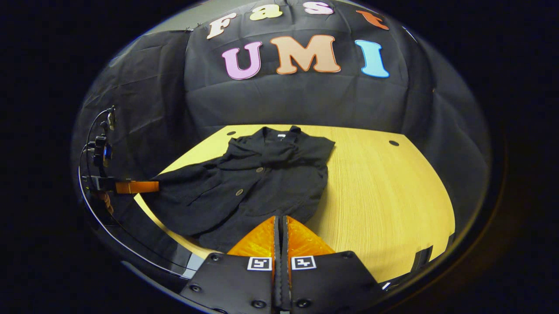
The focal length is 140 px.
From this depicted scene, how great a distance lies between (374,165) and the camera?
41.5 cm

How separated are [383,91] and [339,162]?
22.82 inches

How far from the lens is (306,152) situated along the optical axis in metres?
0.49

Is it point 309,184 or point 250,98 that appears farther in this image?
point 250,98

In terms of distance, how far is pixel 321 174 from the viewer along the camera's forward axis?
39.7 cm

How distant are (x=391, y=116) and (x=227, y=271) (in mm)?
946

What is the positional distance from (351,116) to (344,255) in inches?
32.02

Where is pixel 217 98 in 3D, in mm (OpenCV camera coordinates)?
(-417, -573, 825)

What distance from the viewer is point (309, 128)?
727 mm

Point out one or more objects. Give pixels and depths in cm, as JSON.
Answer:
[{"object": "table", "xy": [384, 196], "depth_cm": 30.4}]

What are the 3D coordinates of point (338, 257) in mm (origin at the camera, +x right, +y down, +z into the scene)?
(37, 60, 66)

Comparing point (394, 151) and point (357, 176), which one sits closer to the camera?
point (357, 176)

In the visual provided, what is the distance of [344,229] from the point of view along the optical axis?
0.25 meters

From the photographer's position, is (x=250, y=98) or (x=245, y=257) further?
(x=250, y=98)

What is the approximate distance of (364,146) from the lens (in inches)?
20.82

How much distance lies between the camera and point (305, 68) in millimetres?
570

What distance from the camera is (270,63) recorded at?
1.949ft

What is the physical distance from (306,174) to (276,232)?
31.7 cm
